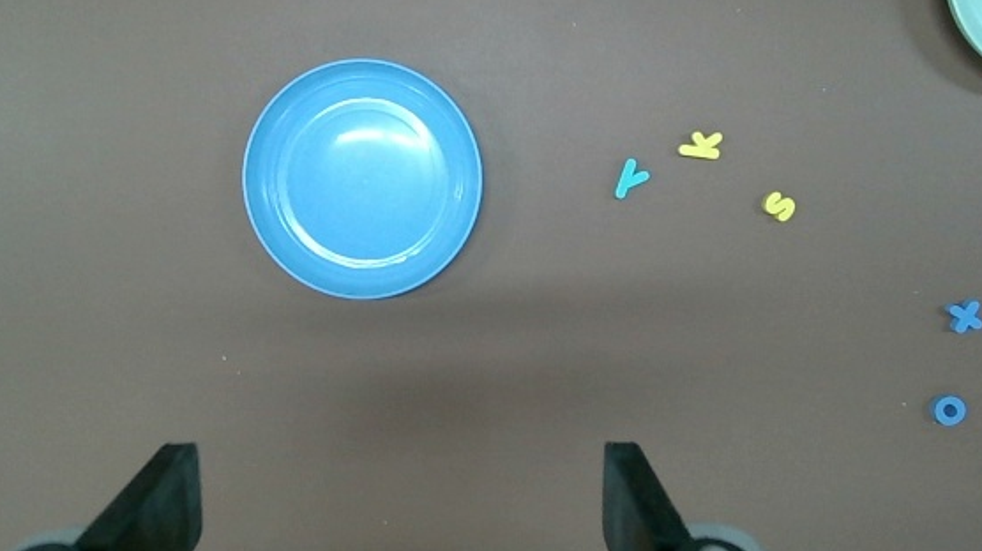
1. In this picture, how far from the camera is the blue plate seen at (362, 177) in m? A rough figure will do.
0.58
2. In the real world, how wide is the blue plate seen at (362, 177) in m? A rough figure will do.
0.20
